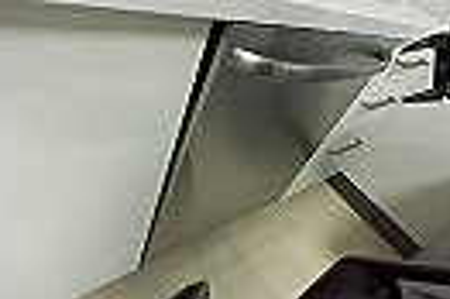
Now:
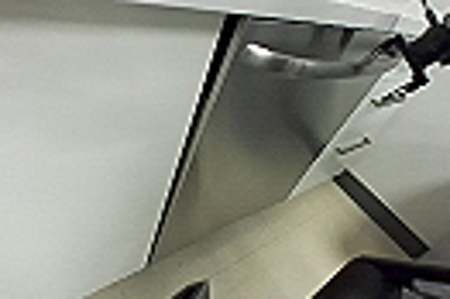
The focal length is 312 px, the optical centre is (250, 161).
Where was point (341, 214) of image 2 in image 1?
[334, 215]
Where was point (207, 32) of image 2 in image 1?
[194, 39]
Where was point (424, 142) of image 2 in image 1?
[415, 144]
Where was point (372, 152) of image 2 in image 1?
[365, 153]
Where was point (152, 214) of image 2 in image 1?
[145, 214]
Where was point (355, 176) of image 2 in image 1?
[347, 177]
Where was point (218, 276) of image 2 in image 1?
[212, 277]
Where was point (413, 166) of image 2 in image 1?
[405, 167]
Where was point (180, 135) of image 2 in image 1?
[170, 138]
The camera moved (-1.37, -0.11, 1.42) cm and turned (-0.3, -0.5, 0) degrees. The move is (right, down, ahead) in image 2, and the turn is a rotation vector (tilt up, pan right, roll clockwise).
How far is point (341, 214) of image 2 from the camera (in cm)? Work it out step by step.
Same point in image 1: (334, 215)
Lens distortion: small
With the camera's turn undone = (334, 215) rotated by (0.3, 0.5, 0) degrees = (337, 213)
Parallax in x = 337 - 341 = -4 px, too small to triangulate
Depth by eye ~ 150.1 cm
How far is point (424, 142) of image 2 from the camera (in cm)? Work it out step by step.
Same point in image 1: (415, 144)
Lens distortion: small
With the camera's turn undone = (415, 144) rotated by (0.3, 0.5, 0) degrees = (419, 142)
Parallax in x = 419 - 424 = -5 px, too small to triangulate
Depth by eye ~ 129.6 cm
